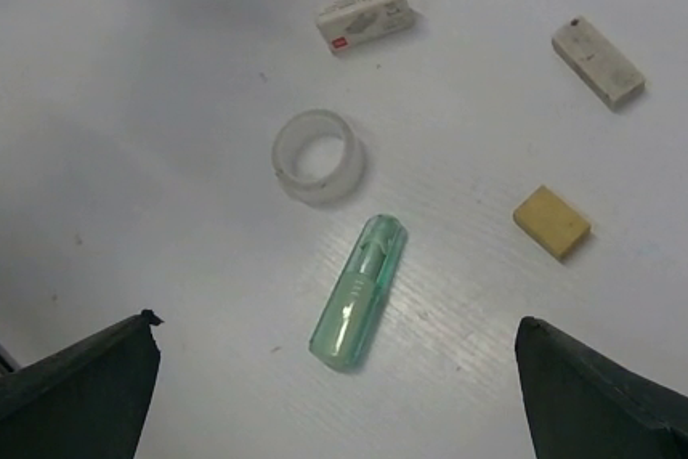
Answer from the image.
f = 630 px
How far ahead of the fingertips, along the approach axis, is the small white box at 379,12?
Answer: 10.3 inches
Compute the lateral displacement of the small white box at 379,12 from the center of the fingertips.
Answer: right 0.6 inches
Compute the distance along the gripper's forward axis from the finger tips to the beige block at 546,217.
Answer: 5.2 inches
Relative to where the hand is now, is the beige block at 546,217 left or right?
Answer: right
